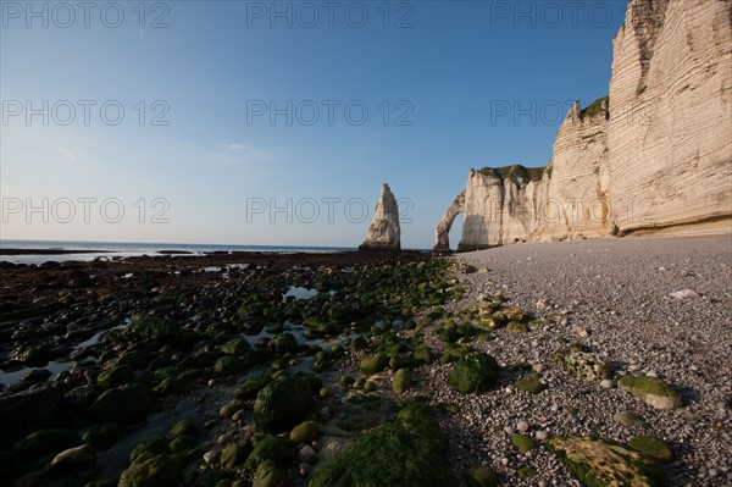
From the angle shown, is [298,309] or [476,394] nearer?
[476,394]

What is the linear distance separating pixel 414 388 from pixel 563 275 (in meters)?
8.58

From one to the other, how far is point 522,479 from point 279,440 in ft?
8.91

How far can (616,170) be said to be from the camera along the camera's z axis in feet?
82.9

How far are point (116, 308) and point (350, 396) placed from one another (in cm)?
1208

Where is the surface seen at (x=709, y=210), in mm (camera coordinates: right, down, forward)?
(18274, -1753, 16984)

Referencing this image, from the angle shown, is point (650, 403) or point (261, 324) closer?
point (650, 403)

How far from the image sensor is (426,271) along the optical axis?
807 inches

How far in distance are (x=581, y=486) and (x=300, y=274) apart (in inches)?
906

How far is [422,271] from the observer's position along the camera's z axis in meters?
21.0

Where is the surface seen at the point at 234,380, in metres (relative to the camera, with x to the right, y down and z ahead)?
(-2.66, 2.77, 6.47)

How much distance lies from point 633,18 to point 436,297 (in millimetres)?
30323

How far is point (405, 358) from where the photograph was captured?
6422 mm

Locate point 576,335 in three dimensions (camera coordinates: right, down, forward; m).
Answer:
(4.04, 1.76, 6.13)

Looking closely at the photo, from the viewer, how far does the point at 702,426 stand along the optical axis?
138 inches

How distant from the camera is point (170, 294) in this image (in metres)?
15.6

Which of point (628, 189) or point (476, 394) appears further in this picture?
point (628, 189)

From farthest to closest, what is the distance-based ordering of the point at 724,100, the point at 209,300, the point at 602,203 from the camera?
1. the point at 602,203
2. the point at 724,100
3. the point at 209,300

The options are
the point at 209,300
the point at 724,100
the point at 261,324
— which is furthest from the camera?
the point at 724,100

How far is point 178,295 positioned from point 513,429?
15819mm

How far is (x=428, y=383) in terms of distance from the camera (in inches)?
217

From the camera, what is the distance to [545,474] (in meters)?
3.15

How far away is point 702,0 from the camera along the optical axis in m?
18.0
